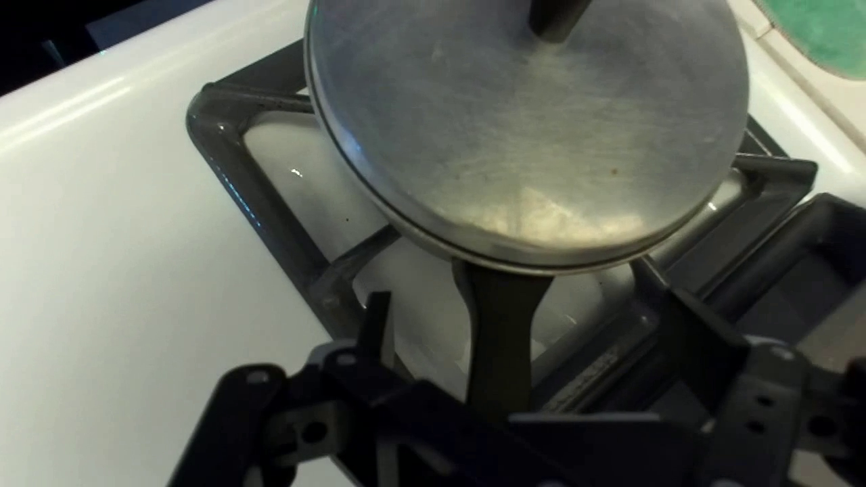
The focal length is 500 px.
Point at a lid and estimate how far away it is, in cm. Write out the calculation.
Location: (542, 149)
Opposite edges: (331, 135), (741, 135)
Size in pixels = 741 - 331 = 410 px
True size ≈ 13.8 cm
Depth = focal length · true size / size in pixels = 500 · 13.8 / 410 = 16.8 cm
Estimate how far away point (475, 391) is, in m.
0.159
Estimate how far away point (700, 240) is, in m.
0.266
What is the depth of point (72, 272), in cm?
21.8
